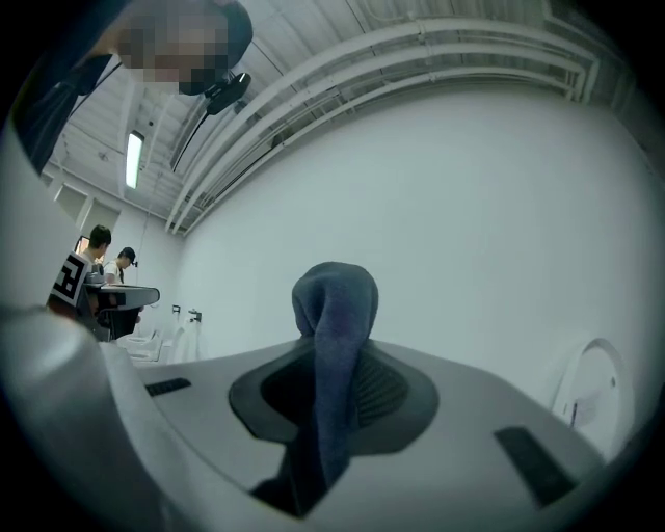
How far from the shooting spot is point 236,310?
0.873 m

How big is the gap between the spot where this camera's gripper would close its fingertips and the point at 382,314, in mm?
427

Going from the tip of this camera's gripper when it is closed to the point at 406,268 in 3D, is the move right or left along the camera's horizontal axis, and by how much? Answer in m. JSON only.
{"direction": "right", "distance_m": 0.239}

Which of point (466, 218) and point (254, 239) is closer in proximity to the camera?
point (466, 218)

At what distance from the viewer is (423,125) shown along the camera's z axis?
0.620 m

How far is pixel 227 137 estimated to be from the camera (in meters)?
0.985

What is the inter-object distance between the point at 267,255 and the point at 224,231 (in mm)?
838

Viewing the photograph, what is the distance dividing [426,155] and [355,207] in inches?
16.08

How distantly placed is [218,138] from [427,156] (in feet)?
5.336

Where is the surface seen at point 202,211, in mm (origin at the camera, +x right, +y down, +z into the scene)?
(-2050, -757, 1916)

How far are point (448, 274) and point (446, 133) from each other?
27.73 inches

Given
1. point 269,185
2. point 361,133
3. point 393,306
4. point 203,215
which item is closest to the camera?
point 393,306

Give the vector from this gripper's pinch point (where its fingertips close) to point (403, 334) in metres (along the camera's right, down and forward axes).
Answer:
(0.214, 0.172, 0.329)

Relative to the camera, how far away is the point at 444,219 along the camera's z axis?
47.1 cm

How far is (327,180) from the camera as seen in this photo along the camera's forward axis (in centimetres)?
80.9

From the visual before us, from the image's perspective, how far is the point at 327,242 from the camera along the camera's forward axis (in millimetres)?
677

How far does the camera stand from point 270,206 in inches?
39.66

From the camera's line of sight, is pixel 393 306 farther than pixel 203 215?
No

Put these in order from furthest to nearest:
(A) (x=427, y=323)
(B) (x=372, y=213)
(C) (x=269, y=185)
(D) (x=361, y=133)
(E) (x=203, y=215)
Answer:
(E) (x=203, y=215), (C) (x=269, y=185), (D) (x=361, y=133), (B) (x=372, y=213), (A) (x=427, y=323)

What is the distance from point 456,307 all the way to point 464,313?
0.031 metres

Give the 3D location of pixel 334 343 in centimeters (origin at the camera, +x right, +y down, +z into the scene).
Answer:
(-0.1, 5.1, 9.0)

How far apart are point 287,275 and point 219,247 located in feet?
3.315

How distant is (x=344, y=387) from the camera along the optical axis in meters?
0.084

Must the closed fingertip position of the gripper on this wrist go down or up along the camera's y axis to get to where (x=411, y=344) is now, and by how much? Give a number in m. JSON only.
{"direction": "down", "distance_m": 0.199}

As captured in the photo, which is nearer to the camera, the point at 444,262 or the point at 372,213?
the point at 444,262

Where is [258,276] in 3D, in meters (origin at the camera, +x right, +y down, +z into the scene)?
(-0.448, 0.093, 0.847)

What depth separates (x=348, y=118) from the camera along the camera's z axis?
94.2cm
